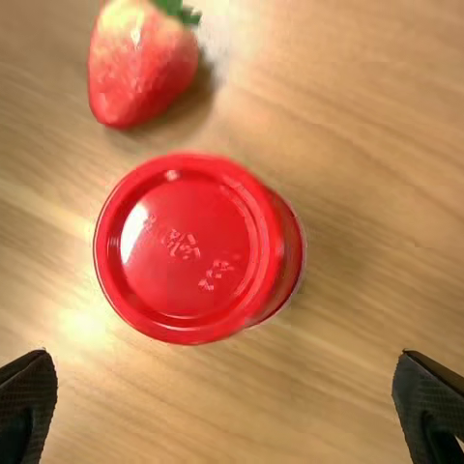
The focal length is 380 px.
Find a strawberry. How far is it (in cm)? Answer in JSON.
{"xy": [144, 48], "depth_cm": 19.2}
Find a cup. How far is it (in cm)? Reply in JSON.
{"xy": [200, 246], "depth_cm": 11.6}
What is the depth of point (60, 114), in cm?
24.6
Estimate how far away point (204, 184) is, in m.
0.117
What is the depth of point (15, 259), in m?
0.244
